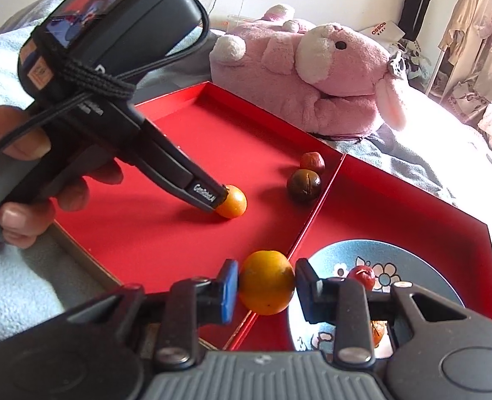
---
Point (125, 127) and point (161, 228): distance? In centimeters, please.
15.8 centimetres

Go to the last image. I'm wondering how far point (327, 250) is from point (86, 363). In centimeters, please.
26.8 centimetres

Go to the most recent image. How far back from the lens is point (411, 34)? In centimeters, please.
196.4 centimetres

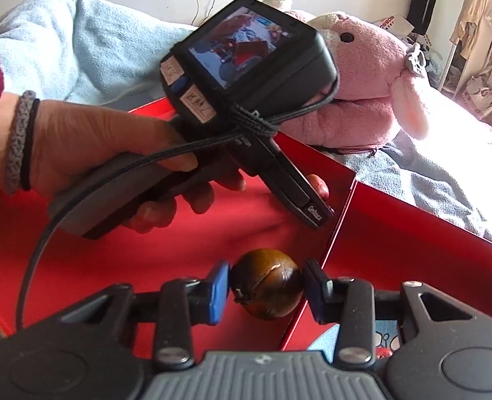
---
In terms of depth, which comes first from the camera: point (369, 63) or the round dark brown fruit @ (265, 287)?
The round dark brown fruit @ (265, 287)

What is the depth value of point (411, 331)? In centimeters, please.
6.6 centimetres

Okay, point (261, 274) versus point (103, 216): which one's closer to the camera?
Point (261, 274)

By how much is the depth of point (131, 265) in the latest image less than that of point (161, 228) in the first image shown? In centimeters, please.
5.5 centimetres

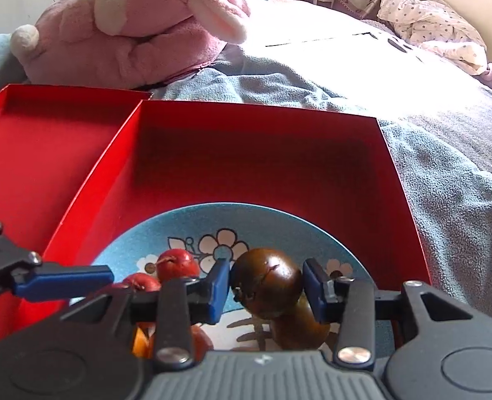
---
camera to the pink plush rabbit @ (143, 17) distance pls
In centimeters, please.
36.2 centimetres

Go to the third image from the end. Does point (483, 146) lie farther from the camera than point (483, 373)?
Yes

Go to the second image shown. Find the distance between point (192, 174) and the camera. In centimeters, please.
19.7 centimetres

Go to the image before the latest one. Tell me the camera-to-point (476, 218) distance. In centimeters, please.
35.6 centimetres

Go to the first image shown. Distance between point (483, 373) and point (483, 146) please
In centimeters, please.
136.4 centimetres

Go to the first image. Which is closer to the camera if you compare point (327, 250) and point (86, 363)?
Point (86, 363)

